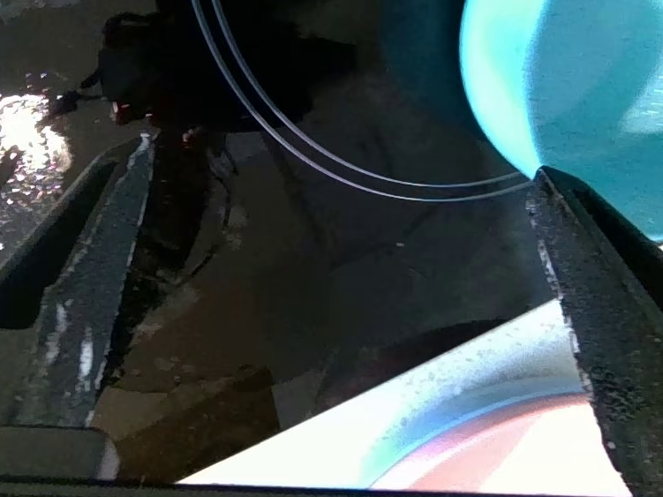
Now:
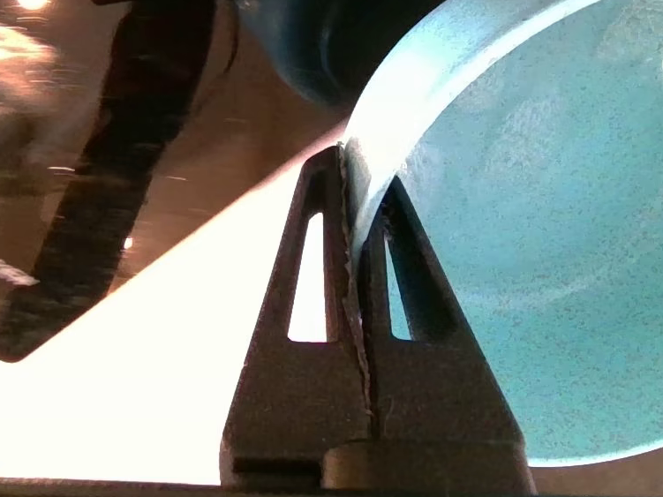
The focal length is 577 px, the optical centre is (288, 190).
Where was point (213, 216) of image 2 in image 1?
[279, 427]
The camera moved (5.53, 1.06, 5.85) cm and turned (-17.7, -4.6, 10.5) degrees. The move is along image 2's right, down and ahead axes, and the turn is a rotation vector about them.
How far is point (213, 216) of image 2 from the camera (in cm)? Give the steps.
Match in image 1: (279, 427)
Lens distortion: small
Corrected for the turn = (279, 427) rotated by (17.7, 4.6, -10.5) degrees = (349, 232)
Disparity in x = 349 − 213 = 136 px
Pixels from centre = 349 − 288 = 61 px
Depth = (focal length × move right − pixels from centre × move ahead) / disparity = (577 × 5.53 − 61 × 5.85) / 136 = (3190.81 − 356.85) / 136 = 2833.96 / 136 = 20.8 cm
